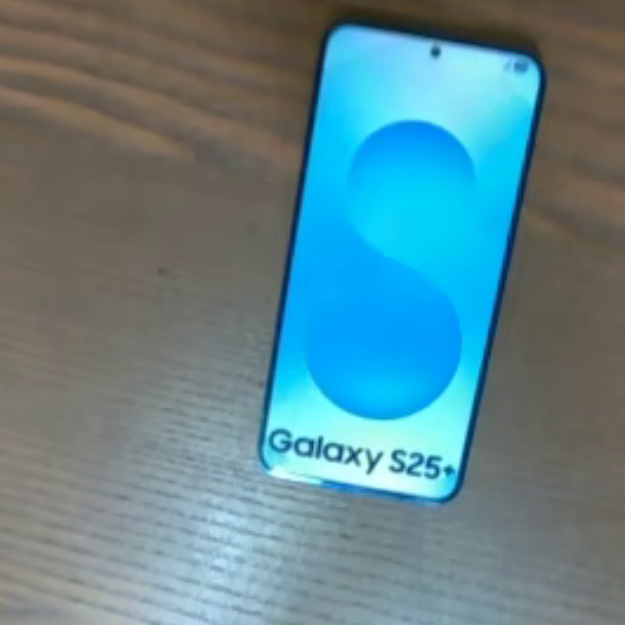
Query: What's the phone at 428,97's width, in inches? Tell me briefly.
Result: It measures about 2.9 inches.
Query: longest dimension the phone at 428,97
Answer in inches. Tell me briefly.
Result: Roughly 6.1 inches.
